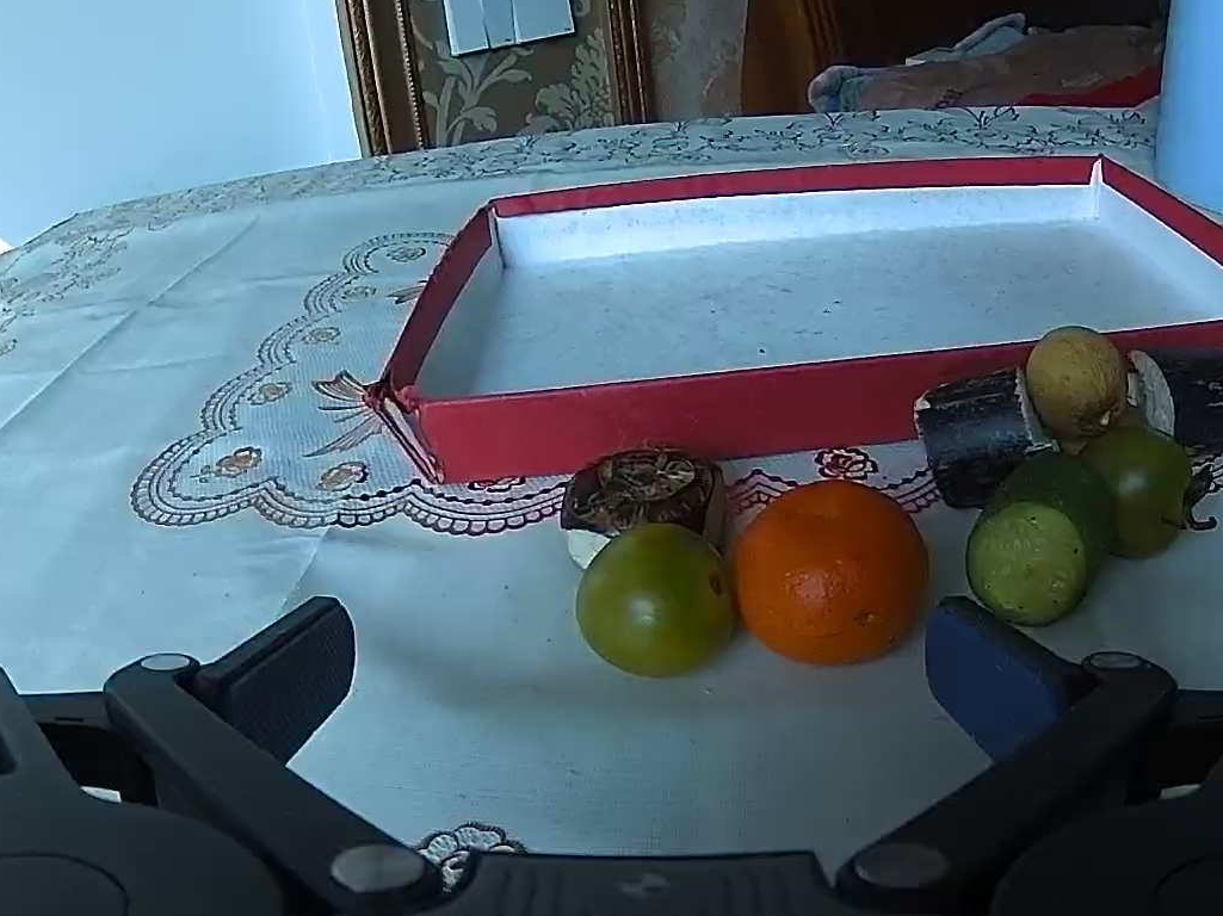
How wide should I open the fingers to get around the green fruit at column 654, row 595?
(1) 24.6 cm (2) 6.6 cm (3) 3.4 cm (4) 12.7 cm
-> (3) 3.4 cm
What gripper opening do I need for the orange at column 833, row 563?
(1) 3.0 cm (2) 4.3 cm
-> (2) 4.3 cm
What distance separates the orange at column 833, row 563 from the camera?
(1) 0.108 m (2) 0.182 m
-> (2) 0.182 m
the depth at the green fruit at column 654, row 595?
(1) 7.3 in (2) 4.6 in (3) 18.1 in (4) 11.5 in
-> (1) 7.3 in
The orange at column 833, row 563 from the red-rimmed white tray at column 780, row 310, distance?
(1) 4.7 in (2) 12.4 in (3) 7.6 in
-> (3) 7.6 in
